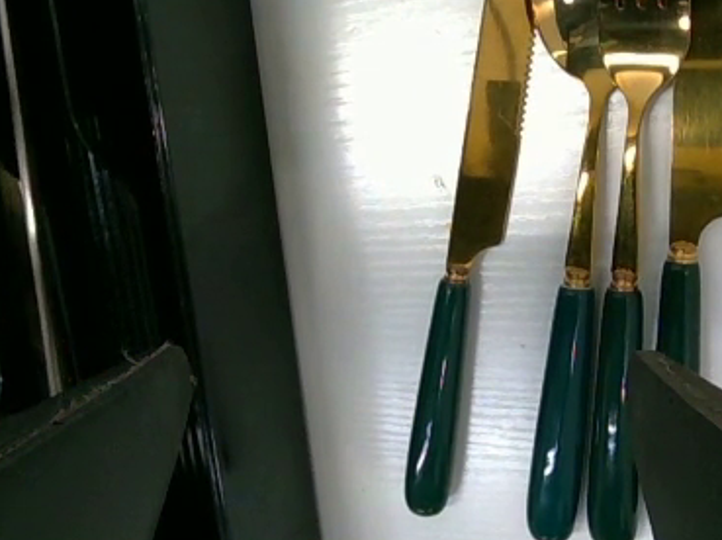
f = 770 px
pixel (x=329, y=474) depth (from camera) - 28 cm
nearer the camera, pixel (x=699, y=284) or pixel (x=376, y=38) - pixel (x=699, y=284)
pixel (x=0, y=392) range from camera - 33 cm
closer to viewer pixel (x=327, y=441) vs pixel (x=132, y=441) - pixel (x=132, y=441)
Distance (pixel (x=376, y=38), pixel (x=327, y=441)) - 14 cm
